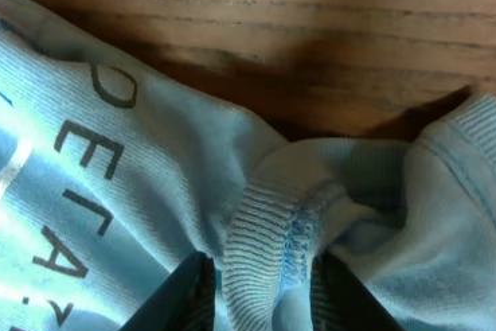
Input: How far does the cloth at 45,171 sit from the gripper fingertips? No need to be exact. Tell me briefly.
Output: About 0.07 m from the cloth at 45,171.
